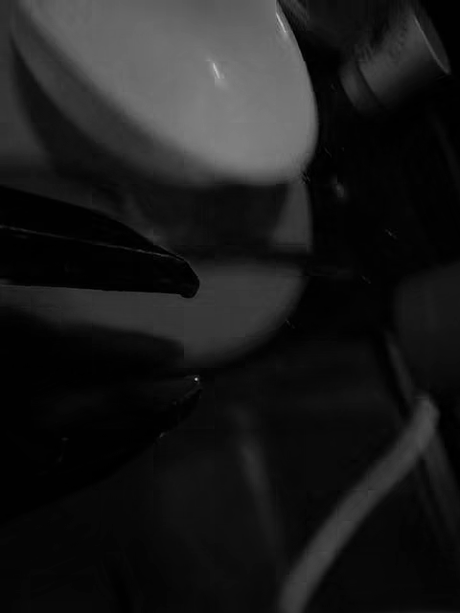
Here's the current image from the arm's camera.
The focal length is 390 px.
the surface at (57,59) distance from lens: 11.3 centimetres
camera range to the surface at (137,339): 12.7 centimetres
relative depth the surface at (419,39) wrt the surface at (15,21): 19.4 centimetres
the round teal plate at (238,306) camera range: 17.9 centimetres
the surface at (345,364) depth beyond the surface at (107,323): 19.2 centimetres
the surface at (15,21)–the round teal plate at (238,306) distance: 12.4 centimetres
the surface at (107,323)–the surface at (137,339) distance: 1.1 centimetres
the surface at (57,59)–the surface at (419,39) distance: 31.0 centimetres
